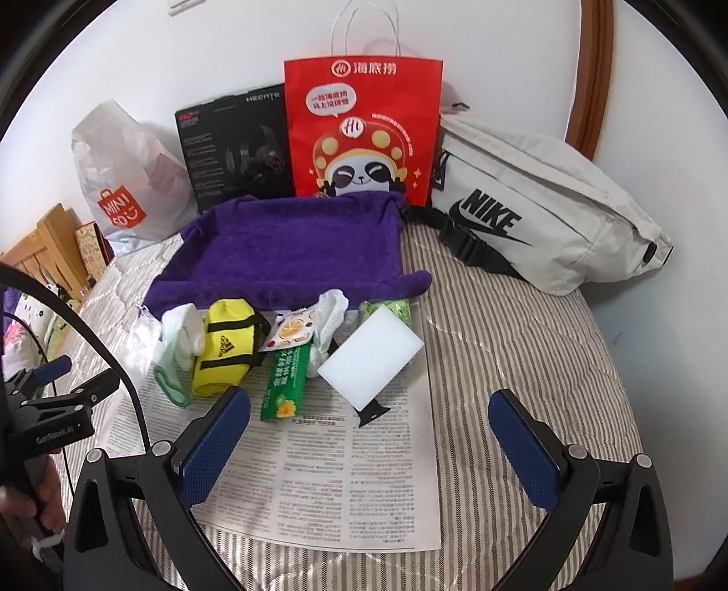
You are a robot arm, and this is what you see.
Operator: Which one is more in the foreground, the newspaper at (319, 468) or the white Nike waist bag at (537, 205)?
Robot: That's the newspaper.
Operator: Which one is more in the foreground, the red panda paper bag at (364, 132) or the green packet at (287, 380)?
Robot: That's the green packet.
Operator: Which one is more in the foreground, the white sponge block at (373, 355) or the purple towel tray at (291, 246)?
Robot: That's the white sponge block.
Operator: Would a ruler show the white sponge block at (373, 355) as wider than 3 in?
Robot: nope
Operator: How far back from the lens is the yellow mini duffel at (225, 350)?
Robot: It's roughly 26 cm from the lens.
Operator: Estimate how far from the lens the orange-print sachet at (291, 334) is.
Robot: It's 27 cm away.
